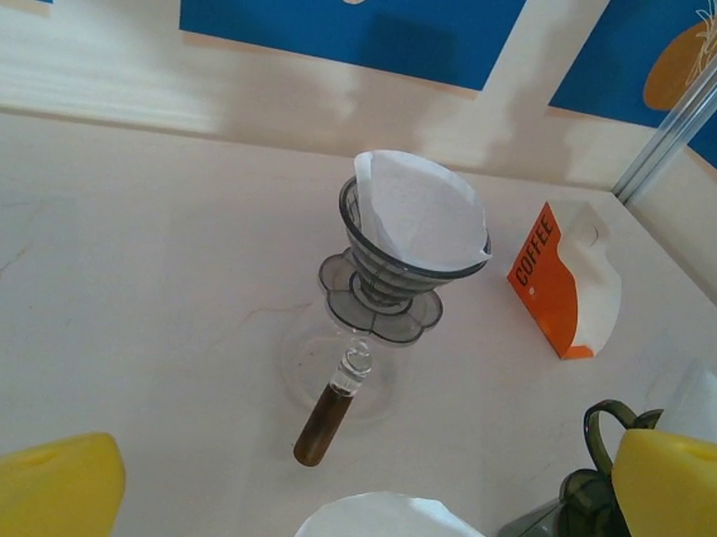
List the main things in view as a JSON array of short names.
["grey coffee dripper", "white paper filter", "clear glass server with a brown handle", "orange and white coffee filter holder", "dark green handled jug", "yellow gripper fingers", "blue posters", "white table"]
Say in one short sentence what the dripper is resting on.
The dripper is resting on top of a clear glass server.
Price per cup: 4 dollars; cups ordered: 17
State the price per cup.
4 dollars
Please identify which of the point at 560,280 and the wooden handle at 324,424 is nearest the camera.
wooden handle
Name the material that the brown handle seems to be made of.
Wood
For the log: distance between the wooden handle at 324,424 and the spot at pixel 78,98? In inches, please. Just the number.
20.0
